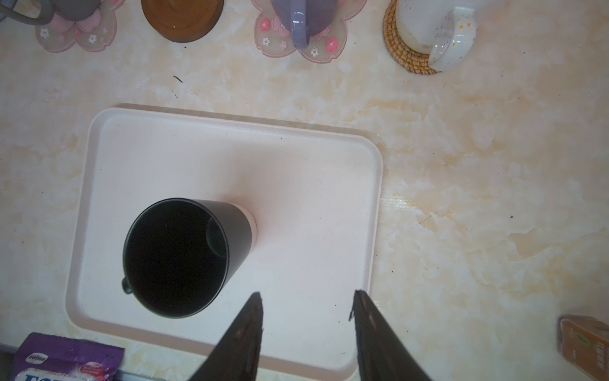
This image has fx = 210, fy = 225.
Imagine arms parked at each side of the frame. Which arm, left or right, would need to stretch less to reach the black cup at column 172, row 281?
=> left
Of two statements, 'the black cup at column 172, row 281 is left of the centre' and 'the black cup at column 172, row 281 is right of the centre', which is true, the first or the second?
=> the first
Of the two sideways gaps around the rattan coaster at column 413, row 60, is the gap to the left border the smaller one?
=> no
